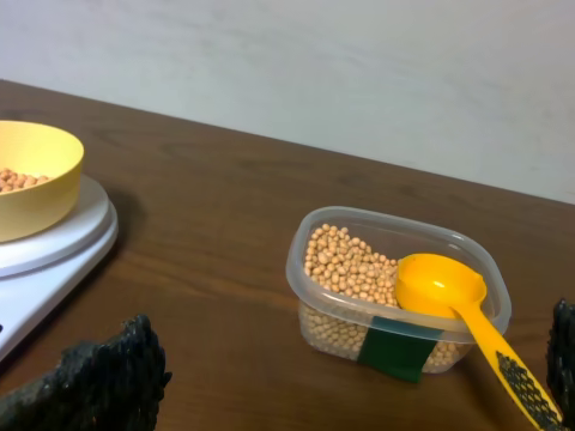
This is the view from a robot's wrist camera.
- In which lateral direction, left or right, does the yellow scoop at (442, 287) sit relative to the gripper?
(1) left
(2) right
- (2) right
- Does the TCP fall short of the yellow scoop at (442, 287) after 7 cm along its heading?
(1) Yes
(2) No
- (1) Yes
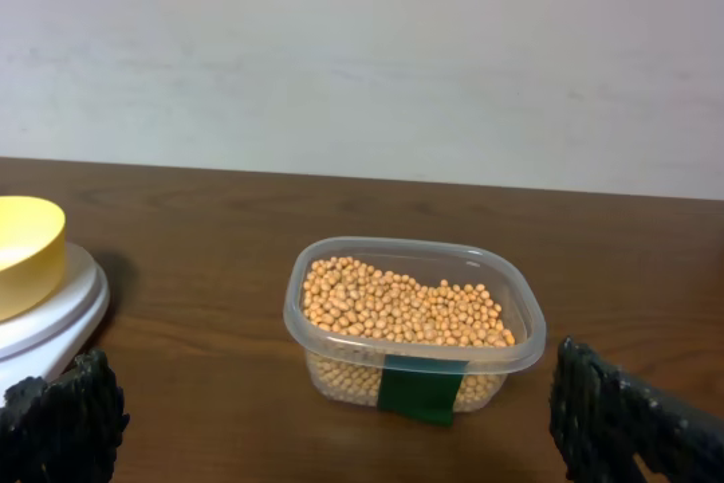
- In which lateral direction, left or right, does the beans sit relative to the gripper?
(1) left
(2) right
- (2) right
- Does the TCP fall short of the beans after 7 cm along its heading?
(1) No
(2) Yes
- (2) Yes
